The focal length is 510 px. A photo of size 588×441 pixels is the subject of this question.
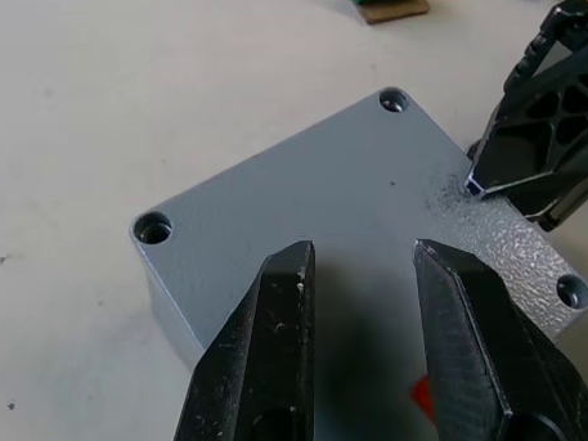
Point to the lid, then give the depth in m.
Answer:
(355, 217), 0.116 m

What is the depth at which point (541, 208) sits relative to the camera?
0.135 metres

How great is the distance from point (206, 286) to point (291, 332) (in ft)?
0.127

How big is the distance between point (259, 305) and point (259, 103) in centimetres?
13.9

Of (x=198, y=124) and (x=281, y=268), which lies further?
(x=198, y=124)

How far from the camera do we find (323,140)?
12.5 centimetres

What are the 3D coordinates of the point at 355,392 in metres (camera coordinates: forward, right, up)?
(0.095, 0.012, -0.032)

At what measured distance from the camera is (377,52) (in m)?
0.234

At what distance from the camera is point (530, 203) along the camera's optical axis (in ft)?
0.440

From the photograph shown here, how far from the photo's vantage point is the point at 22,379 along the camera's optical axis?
13.2 cm

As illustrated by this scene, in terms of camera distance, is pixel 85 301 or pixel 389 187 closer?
pixel 389 187

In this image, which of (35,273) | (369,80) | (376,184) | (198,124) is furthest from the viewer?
(369,80)

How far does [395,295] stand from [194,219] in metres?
0.046

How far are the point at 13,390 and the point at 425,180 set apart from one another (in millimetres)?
116

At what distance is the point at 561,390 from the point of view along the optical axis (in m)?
0.061

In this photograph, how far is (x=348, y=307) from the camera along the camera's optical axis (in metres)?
0.105

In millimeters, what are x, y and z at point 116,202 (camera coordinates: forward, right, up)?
(162, -56, 6)

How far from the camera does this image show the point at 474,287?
0.245 feet
